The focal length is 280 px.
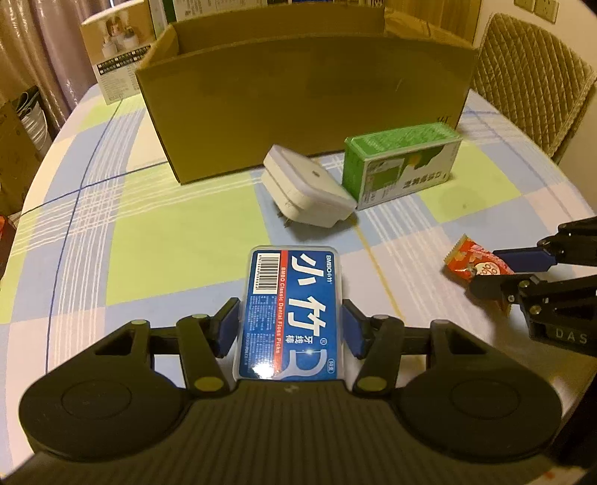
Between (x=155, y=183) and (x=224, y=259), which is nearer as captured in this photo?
(x=224, y=259)

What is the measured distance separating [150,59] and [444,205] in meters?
0.303

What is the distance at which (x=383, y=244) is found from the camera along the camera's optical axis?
21.6 centimetres

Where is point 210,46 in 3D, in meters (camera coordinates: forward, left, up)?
(0.321, 0.116, 0.275)

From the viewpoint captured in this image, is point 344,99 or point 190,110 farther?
point 344,99

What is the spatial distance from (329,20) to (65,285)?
48.0 cm

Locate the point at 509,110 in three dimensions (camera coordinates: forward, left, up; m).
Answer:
(0.617, -0.702, 0.406)

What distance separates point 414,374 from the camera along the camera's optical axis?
0.149m

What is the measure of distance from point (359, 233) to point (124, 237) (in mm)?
214

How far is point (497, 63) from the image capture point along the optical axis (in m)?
0.582

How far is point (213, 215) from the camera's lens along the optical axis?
9.47 inches

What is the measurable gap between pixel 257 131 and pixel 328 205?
0.104m

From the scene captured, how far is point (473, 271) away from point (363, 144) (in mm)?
127

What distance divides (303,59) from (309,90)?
0.100 feet

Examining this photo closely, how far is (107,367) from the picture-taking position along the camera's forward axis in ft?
0.188

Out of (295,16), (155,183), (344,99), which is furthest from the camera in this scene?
(295,16)

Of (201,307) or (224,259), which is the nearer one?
(201,307)

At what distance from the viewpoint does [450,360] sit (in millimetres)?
63

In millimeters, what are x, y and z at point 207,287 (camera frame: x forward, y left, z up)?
(199, 62, -38)

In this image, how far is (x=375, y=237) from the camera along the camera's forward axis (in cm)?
22.0

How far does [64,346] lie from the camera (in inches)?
6.41

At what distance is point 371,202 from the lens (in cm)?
23.3

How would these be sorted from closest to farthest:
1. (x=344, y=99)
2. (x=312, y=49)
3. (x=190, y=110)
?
(x=312, y=49) → (x=190, y=110) → (x=344, y=99)
